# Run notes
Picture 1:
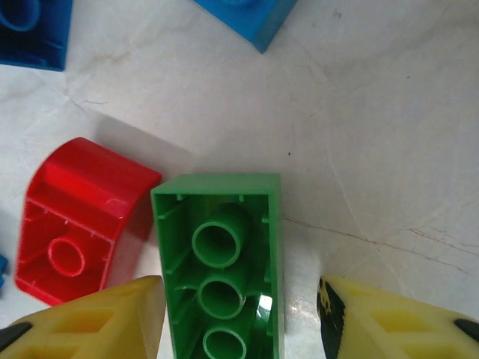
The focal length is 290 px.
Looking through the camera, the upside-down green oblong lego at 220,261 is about 8 cm away.
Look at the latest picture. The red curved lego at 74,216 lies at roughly 8 cm from the camera.
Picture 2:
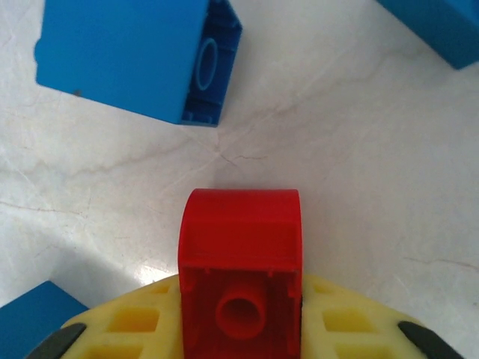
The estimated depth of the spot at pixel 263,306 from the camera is 7 cm.
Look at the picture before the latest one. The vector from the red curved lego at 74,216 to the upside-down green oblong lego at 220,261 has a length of 4 cm.
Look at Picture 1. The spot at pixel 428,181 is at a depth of 8 cm.
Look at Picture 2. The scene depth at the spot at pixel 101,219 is 11 cm.
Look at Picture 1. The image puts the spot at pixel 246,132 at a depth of 9 cm.
